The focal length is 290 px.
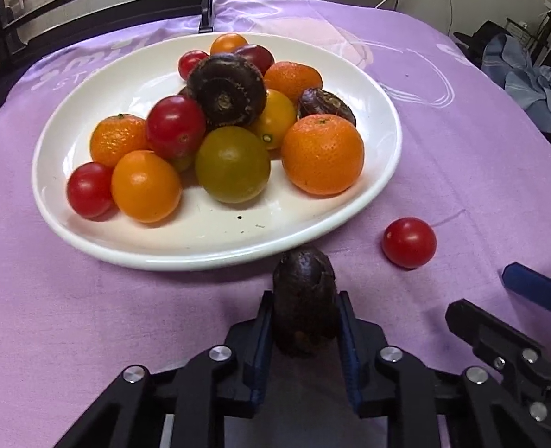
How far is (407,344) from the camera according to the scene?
12.4cm

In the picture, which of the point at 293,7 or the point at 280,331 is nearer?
the point at 280,331

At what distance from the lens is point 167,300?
129mm

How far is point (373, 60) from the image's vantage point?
0.277 m

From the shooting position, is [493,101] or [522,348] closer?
[522,348]

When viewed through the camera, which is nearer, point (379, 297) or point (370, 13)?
point (379, 297)

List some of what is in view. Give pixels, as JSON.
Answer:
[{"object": "dark water chestnut", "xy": [307, 303]}]

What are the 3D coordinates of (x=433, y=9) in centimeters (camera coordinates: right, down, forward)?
(60.9, -88.5, 77.7)

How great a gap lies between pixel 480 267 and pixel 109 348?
222 mm

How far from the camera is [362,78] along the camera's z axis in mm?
206

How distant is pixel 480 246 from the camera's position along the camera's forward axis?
0.158 m

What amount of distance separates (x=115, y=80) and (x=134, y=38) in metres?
0.167

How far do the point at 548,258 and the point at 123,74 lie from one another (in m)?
0.402

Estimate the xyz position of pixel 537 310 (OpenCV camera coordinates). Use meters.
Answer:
(0.182, 0.061, 0.129)

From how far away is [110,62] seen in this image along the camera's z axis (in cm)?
25.2

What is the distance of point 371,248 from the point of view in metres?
0.154

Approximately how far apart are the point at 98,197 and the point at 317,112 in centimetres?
13.5

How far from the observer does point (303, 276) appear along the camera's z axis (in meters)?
0.101
